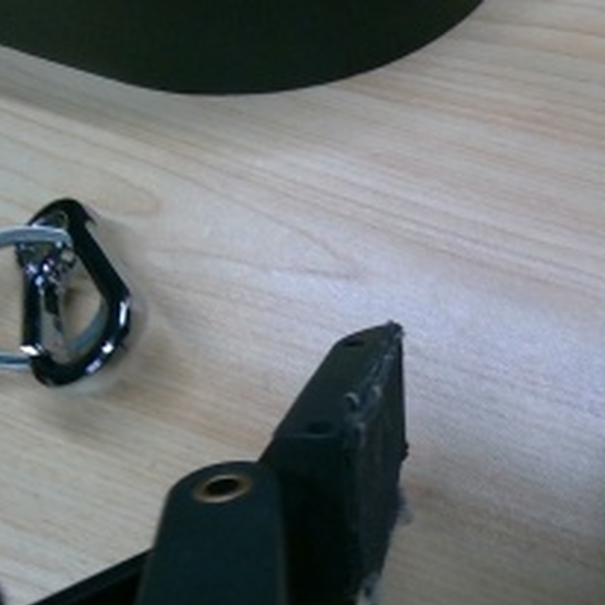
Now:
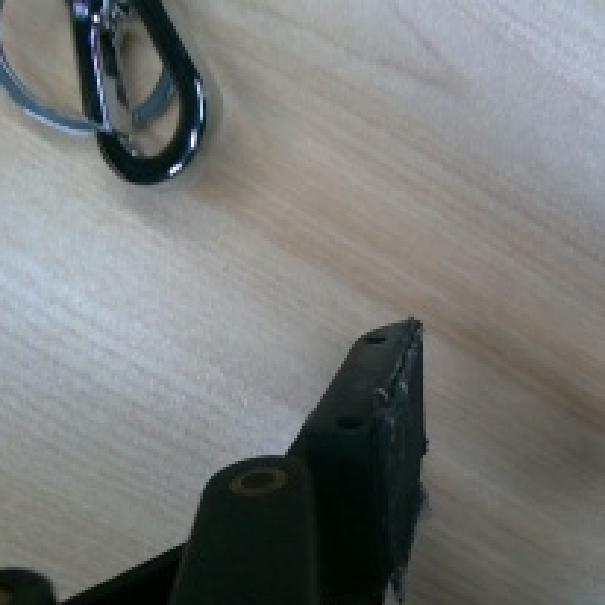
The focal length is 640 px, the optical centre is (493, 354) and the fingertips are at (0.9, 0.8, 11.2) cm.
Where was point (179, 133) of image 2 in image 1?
[103, 333]
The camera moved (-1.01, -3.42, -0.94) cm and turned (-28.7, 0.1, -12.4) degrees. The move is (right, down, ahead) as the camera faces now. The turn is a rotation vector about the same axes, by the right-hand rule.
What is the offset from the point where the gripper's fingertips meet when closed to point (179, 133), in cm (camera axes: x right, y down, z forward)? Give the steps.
Match in image 1: (103, 333)
Lens distortion: small
Corrected for the turn = (103, 333) rotated by (28.7, -0.1, 12.4) degrees = (78, -132)
Disparity in y = -132 - 133 = -265 px
Pixels from centre = -132 - 354 = -486 px
Depth = (focal length * move down - pixels from centre * move ahead) / disparity = (640 * (-3.42) - (-486) * (-0.94)) / (-265) = (-2188.8 - 456.84) / (-265) = -2645.64 / (-265) = 10.0 cm
Right of the camera = (x - centre x) * depth / focal length = (179 - 493) * 10.0 / 640 = -4.9 cm
Down from the camera = (y - centre y) * depth / focal length = (133 - 354) * 10.0 / 640 = -3.5 cm
From the fingertips = (right, down, depth) - fingertips = (-4.9, -3.5, 10.0) - (0.9, 0.8, 11.2) = (-5.8, -4.3, -1.2) cm
Would the fingertips close on that exact spot? no
